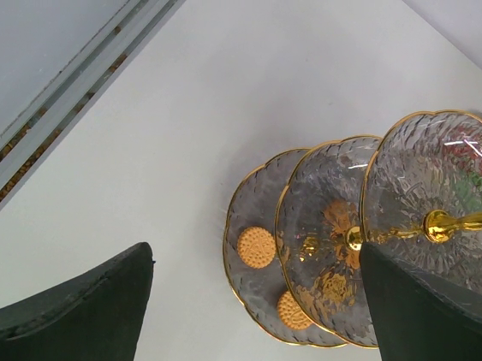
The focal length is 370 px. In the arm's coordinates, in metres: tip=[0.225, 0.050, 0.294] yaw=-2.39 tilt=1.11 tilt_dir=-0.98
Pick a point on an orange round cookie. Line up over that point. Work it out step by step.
Orange round cookie: at (257, 245)
Where the gripper would land: (182, 272)
Gap right in the image: about 0.085 m
Gap up in the image: about 0.033 m
Image right, in the arm's axes = (cos(yaw), sin(yaw)) = (cos(-2.39), sin(-2.39)) = (-0.731, -0.683)
Image up, in the arm's axes = (-sin(yaw), cos(yaw)) = (0.683, -0.731)
Move = gap right * image right + gap up * image up = 0.085 * (-0.731, -0.683) + 0.033 * (0.683, -0.731) = (-0.040, -0.082) m
Goal = tip + move = (0.225, 0.050) + (-0.040, -0.082) = (0.185, -0.032) m
Length of the move = sqrt((-0.040)^2 + (-0.082)^2) = 0.091 m
Lined up already (within 0.02 m)? 0.091 >= 0.02, so no
